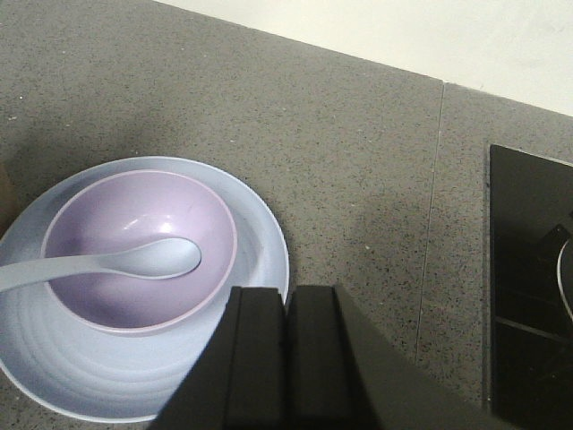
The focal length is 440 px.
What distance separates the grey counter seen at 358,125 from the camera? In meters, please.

0.520 meters.

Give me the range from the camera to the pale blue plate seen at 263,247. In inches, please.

14.9 inches.

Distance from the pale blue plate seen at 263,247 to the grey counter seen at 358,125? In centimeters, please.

21.6 centimeters.

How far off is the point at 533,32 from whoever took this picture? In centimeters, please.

52.0 centimeters.

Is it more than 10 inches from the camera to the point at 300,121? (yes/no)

Yes.

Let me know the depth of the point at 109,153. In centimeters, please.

44.8 centimeters.

